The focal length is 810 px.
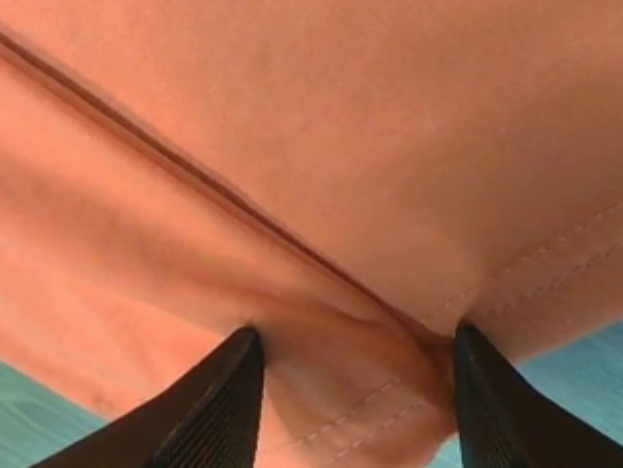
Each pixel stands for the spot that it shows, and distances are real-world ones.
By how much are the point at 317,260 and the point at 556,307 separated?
0.043 m

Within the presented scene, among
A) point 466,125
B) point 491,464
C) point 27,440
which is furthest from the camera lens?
point 27,440

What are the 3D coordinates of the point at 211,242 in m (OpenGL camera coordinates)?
(-0.018, -0.001, -0.147)

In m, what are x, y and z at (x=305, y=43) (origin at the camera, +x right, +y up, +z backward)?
(-0.001, 0.027, -0.114)

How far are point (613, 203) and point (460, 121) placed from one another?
2.6 cm

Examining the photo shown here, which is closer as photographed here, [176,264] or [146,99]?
[146,99]

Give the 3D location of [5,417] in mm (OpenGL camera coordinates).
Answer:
(-93, -56, -253)

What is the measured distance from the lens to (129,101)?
13.4 centimetres

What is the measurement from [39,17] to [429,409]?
0.095 m

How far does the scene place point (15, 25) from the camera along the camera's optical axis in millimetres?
131

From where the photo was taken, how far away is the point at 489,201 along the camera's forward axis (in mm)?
122

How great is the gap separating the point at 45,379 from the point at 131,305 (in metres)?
0.051

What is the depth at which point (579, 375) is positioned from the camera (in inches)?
5.74

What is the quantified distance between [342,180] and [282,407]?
0.194ft

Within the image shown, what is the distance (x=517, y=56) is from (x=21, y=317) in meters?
0.132

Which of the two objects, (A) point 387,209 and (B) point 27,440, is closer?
(A) point 387,209

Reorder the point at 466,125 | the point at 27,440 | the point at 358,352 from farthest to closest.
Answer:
the point at 27,440 → the point at 358,352 → the point at 466,125

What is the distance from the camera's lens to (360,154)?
12.4 cm

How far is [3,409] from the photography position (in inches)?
9.85

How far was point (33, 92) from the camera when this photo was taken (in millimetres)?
139

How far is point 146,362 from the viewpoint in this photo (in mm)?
182

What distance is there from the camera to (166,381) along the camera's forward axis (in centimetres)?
18.4

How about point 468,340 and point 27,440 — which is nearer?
point 468,340
